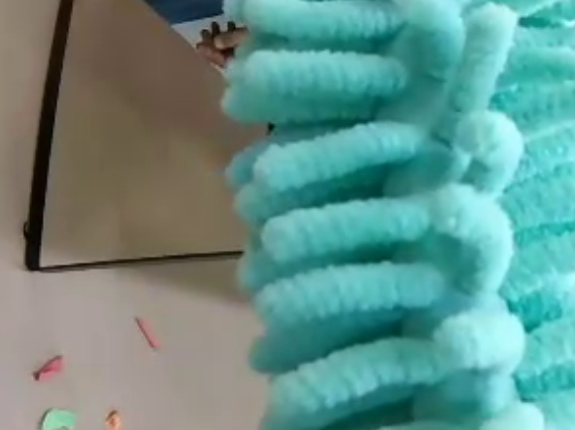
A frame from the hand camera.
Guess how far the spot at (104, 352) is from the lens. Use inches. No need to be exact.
20

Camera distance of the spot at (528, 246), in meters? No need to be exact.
0.11

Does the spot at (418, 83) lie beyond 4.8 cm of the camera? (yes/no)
Yes.

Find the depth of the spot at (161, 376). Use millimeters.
598

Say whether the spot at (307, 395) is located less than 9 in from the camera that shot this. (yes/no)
Yes.

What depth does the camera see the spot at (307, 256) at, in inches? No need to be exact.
4

